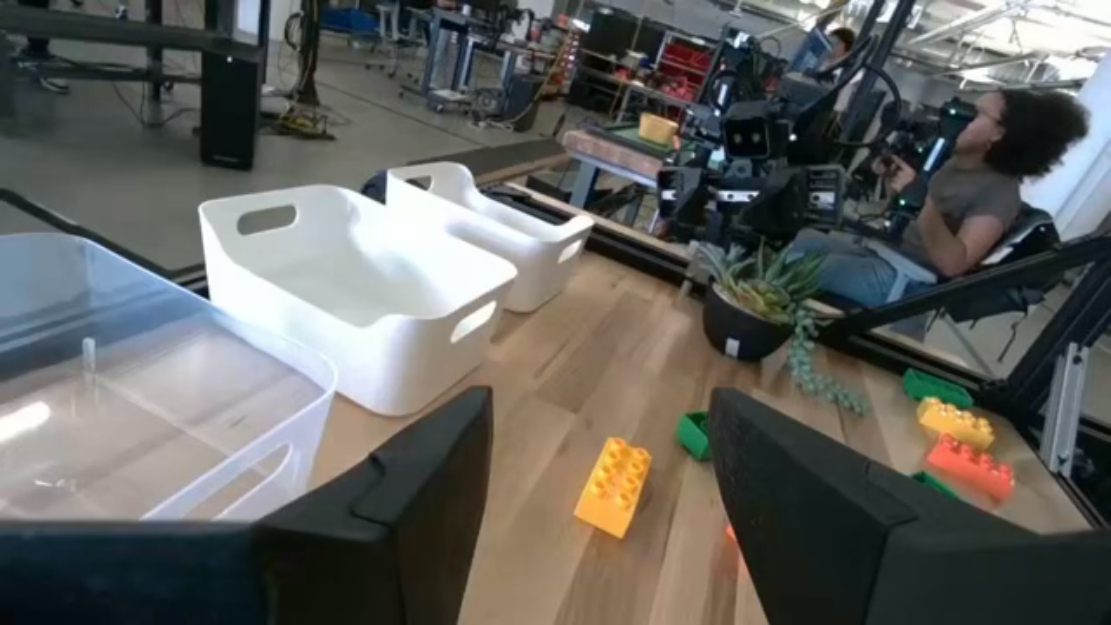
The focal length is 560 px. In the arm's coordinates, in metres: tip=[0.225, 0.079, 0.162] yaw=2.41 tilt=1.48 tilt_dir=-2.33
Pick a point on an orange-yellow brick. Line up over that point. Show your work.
Orange-yellow brick: pixel (608, 500)
Spot straight below the gripper: below the picture
Error right in the picture ≈ 0.062 m
Error up in the picture ≈ 0.157 m
Picture right, in the arm's axes = (cos(yaw), sin(yaw)) = (cos(2.41), sin(2.41)) = (-0.744, 0.668)
Picture up, in the arm's axes = (-sin(yaw), cos(yaw)) = (-0.668, -0.744)
Move = error right × picture right + error up × picture up = 0.062 × (-0.744, 0.668) + 0.157 × (-0.668, -0.744) = (-0.151, -0.075) m
Target = tip + move = (0.225, 0.079) + (-0.151, -0.075) = (0.074, 0.004) m
Length of the move = √((-0.151)² + (-0.075)²) = 0.169 m
Lined up before moving (within 0.02 m)? 0.169 ≥ 0.02, so no
